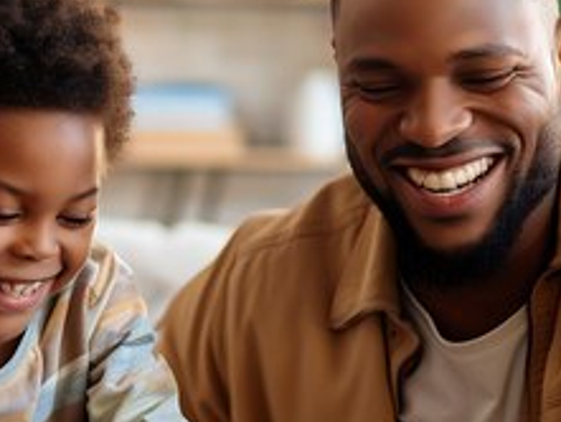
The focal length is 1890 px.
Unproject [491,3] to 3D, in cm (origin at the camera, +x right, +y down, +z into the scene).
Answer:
(20, -20, 187)

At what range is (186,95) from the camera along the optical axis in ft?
19.0

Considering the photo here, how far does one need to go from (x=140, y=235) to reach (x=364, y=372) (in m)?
0.75

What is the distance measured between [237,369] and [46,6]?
591 millimetres

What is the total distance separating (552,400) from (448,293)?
184 mm

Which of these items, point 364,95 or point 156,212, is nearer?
point 364,95

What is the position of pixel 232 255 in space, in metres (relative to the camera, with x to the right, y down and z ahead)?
(-0.06, 0.05, 2.24)

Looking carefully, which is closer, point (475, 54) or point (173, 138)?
point (475, 54)

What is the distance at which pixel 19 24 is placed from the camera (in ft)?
5.51

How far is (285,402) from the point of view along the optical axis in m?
2.12

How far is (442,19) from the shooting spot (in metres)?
1.85

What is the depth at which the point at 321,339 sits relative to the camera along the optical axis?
2088 millimetres

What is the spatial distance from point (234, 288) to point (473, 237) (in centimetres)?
35

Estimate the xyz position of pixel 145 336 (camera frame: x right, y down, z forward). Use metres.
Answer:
(-0.13, 0.12, 1.82)

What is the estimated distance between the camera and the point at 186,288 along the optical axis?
2.32 metres

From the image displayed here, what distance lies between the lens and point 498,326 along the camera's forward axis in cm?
202

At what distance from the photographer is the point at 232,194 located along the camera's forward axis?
6135 mm

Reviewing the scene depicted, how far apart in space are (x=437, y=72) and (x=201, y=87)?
158 inches

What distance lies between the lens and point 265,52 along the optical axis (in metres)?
6.16

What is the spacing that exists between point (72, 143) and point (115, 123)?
0.32 feet
